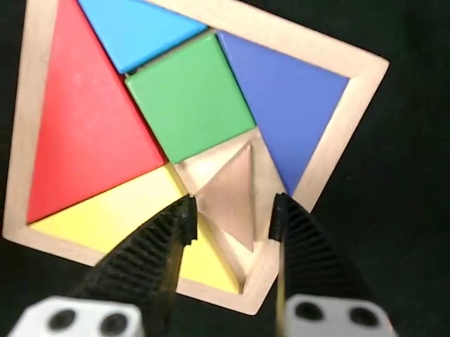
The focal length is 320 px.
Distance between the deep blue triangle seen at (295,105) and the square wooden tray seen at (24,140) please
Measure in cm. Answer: About 10.5 cm.
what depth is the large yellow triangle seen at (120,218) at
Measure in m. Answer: About 0.136 m.
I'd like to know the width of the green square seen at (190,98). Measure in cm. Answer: About 3.6 cm.
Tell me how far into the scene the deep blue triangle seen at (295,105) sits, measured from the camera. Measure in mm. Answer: About 117 mm.
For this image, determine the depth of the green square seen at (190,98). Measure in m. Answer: About 0.115 m.
